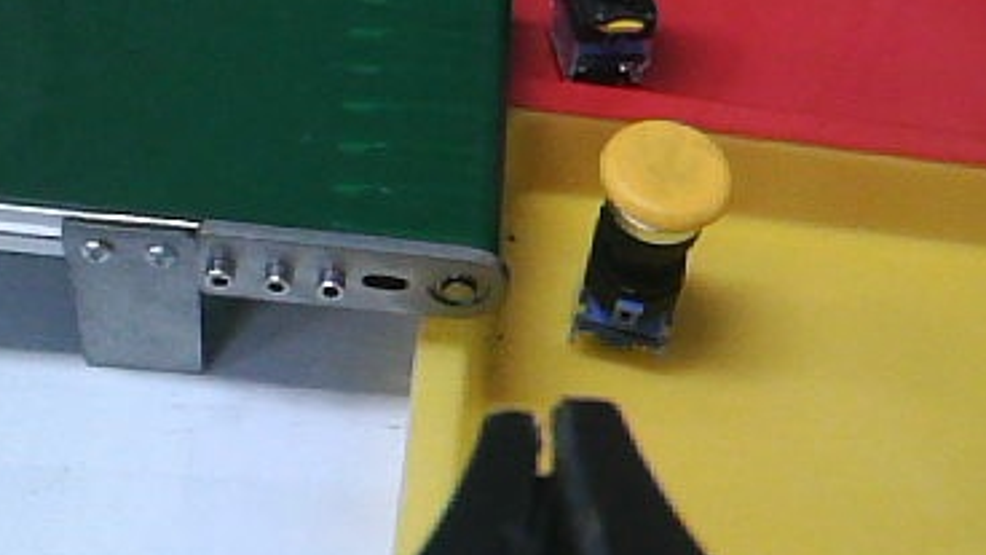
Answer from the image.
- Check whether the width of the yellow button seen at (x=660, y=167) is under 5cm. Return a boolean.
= True
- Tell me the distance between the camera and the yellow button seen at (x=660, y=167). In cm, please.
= 36.3
